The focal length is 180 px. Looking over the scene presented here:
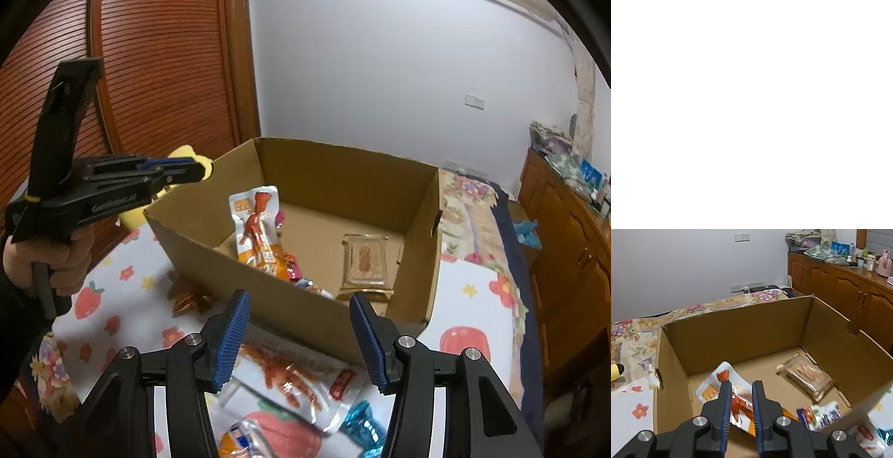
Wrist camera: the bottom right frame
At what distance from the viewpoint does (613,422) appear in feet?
0.808

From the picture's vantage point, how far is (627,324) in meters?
1.023

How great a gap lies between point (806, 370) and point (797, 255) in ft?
6.361

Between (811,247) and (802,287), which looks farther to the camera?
(802,287)

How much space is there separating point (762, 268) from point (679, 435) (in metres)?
2.212

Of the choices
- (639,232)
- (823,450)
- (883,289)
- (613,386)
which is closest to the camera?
(823,450)

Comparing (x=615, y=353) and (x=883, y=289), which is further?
(x=883, y=289)

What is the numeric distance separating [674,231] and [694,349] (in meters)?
1.721

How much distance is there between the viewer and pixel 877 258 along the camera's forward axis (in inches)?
49.52

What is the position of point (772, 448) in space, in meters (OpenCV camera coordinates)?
(0.009, 0.044, 0.066)

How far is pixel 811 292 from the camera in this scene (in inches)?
74.39

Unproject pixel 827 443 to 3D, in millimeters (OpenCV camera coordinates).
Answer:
(33, 44, 66)

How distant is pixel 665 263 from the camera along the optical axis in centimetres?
158.5

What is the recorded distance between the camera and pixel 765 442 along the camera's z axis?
6.9 centimetres

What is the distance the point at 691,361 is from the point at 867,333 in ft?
4.793

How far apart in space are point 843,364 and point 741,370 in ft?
0.655

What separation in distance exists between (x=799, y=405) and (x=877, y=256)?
1731mm

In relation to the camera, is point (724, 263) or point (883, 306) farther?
point (724, 263)

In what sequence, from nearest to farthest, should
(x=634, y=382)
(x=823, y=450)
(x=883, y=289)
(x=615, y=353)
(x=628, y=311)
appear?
(x=823, y=450), (x=634, y=382), (x=615, y=353), (x=883, y=289), (x=628, y=311)

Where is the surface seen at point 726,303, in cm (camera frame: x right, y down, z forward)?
(-17.9, -28.5, 126.5)

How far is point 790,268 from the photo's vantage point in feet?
6.936

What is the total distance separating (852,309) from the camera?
1.392m

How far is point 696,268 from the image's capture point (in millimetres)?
1760
